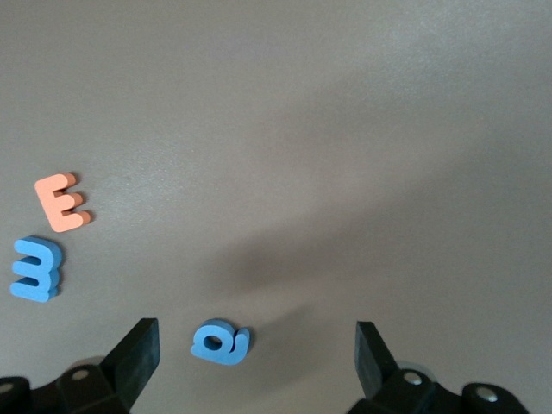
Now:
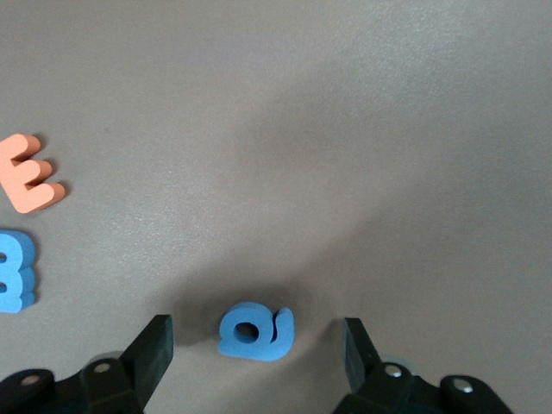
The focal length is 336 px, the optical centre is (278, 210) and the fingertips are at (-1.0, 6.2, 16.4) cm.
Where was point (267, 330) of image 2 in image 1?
[228, 343]
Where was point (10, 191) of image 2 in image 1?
[50, 215]
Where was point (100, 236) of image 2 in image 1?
[114, 254]
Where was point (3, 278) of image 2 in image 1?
[36, 276]
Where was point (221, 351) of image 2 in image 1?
[192, 353]
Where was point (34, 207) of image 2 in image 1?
[66, 229]
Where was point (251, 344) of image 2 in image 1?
[215, 351]
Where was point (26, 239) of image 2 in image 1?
[56, 249]
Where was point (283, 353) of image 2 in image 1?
[238, 360]
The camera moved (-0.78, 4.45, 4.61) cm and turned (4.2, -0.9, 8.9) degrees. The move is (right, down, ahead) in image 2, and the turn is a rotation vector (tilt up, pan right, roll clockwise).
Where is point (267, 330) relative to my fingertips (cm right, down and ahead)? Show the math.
Match in image 1: (228, 343)
Lens distortion: small
Without the rotation = (228, 343) rotated by (-4.2, 0.9, -8.9) degrees = (256, 378)
Parallax in y = 378 - 330 = 48 px
Pixels from centre = 378 - 210 = 168 px
Depth = (focal length * move down - pixels from centre * move ahead) / parallax = (336 * 4.45 - 168 * 4.61) / 48 = (1495.2 - 774.48) / 48 = 720.72 / 48 = 15.0 cm
Right of the camera = (x - centre x) * depth / focal length = (267 - 278) * 15.0 / 336 = -0.5 cm
Down from the camera = (y - centre y) * depth / focal length = (330 - 210) * 15.0 / 336 = 5.4 cm
Offset = (right, down, depth) - fingertips = (-0.5, 5.4, 15.0) - (-1.0, 6.2, 16.4) = (0.5, -0.8, -1.4) cm
Between the fingers? yes
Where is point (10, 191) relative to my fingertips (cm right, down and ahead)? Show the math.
Match in image 1: (50, 215)
Lens distortion: small
Without the rotation = (50, 215) rotated by (-4.2, 0.9, -8.9) degrees = (61, 274)
Parallax in y = 274 - 191 = 83 px
Pixels from centre = 274 - 210 = 64 px
Depth = (focal length * move down - pixels from centre * move ahead) / parallax = (336 * 4.45 - 64 * 4.61) / 83 = (1495.2 - 295.04) / 83 = 1200.16 / 83 = 14.5 cm
Right of the camera = (x - centre x) * depth / focal length = (10 - 278) * 14.5 / 336 = -11.6 cm
Down from the camera = (y - centre y) * depth / focal length = (191 - 210) * 14.5 / 336 = -0.8 cm
Offset = (right, down, depth) - fingertips = (-11.6, -0.8, 14.5) - (-1.0, 6.2, 16.4) = (-10.6, -7.0, -1.9) cm
Between the fingers? no
